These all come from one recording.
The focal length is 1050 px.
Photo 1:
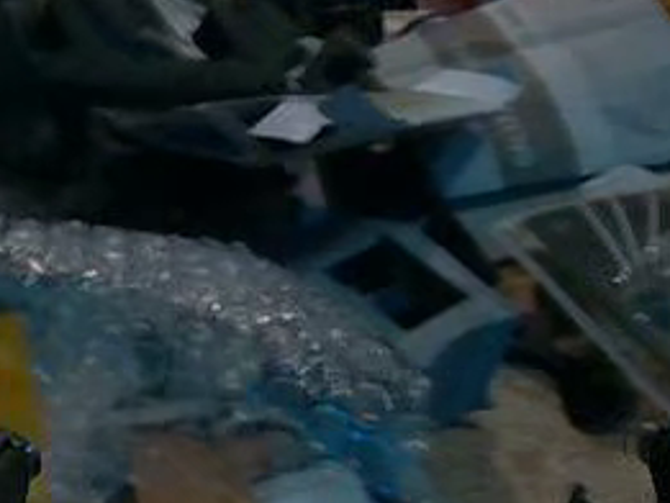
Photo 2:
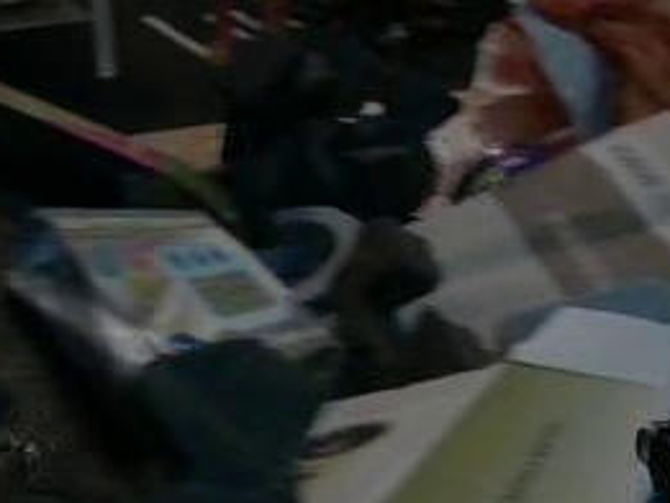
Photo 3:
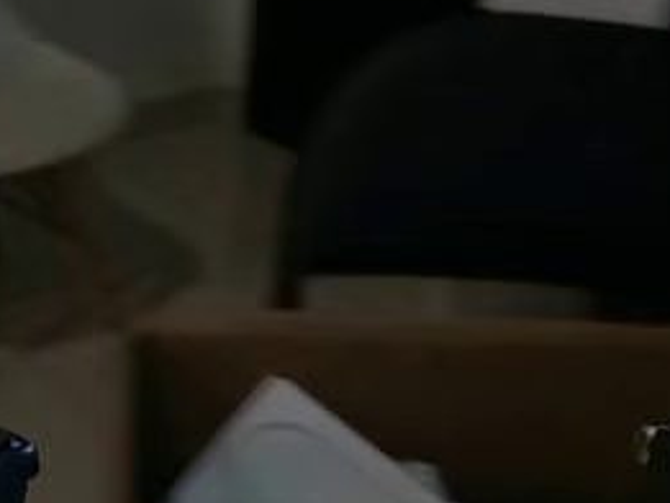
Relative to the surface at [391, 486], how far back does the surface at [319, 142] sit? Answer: ~14.9 centimetres
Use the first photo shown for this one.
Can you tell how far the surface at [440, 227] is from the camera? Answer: ~37.7 centimetres
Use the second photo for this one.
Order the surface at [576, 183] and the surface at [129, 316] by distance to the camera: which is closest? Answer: The surface at [129, 316]
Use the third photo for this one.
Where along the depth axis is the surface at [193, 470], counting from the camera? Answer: ~56.9 centimetres
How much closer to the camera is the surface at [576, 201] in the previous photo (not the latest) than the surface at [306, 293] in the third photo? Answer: 35.6 centimetres
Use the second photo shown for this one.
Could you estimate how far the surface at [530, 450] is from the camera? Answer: ~21.2 centimetres
